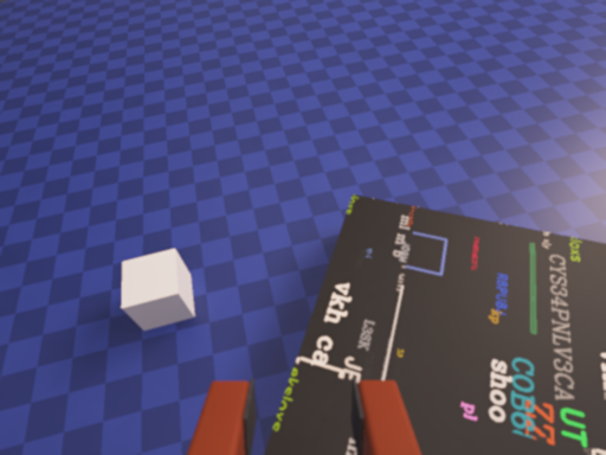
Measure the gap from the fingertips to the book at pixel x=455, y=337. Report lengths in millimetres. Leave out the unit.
81

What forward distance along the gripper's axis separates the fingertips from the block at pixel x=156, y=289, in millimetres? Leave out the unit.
76

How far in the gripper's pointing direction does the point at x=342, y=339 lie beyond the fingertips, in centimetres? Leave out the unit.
4.5

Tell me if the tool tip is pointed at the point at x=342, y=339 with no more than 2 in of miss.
yes

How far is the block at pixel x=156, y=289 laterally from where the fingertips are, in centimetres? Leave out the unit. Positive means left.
7.8

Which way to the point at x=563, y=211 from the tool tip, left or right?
right

